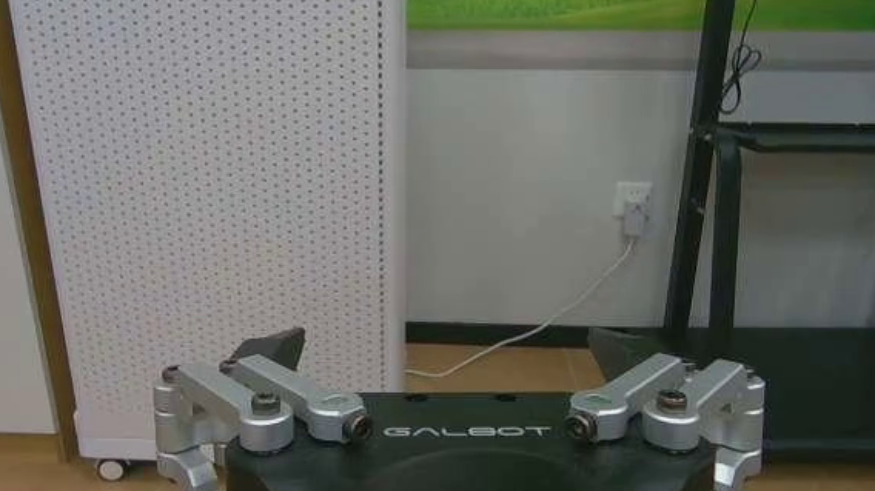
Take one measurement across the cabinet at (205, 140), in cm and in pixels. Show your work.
Actual span ≈ 55.5 cm
Edge pixels: (33, 140), (401, 140)
Span in the image = 401 - 33 = 368 px
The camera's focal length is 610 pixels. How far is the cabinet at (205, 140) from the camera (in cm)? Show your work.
Distance from the camera = focal length · actual span / span in the image = 610 · 55.5 / 368 = 92.0 cm
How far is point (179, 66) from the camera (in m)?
0.862
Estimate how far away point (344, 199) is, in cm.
90.9
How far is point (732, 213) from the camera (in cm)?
114.6
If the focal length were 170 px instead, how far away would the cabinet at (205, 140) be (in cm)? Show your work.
Distance from the camera = focal length · actual span / span in the image = 170 · 55.5 / 368 = 25.6 cm
